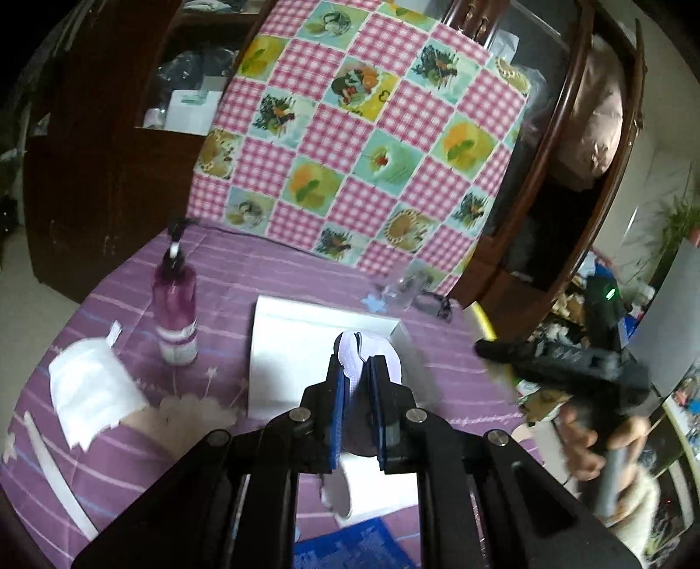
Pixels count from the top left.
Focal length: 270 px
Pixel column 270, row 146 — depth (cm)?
49.9 centimetres.
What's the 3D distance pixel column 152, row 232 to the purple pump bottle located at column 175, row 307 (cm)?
56.4 centimetres.
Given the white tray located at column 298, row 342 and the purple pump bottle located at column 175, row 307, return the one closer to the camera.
The purple pump bottle.
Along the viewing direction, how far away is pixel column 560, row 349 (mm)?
158 millimetres.
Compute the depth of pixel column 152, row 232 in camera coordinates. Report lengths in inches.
23.5 inches.
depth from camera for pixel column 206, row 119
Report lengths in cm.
48.4 centimetres.
